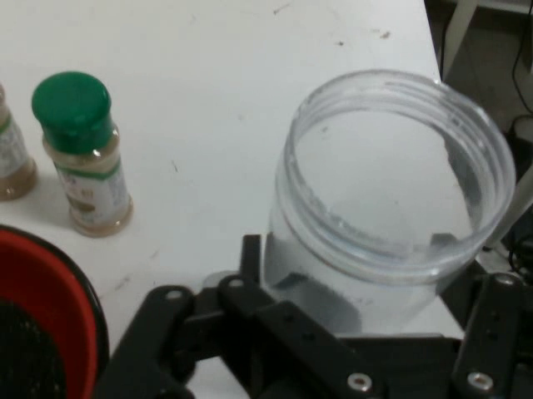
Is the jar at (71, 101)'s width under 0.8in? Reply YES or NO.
NO.

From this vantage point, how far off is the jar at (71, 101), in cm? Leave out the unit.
24.3

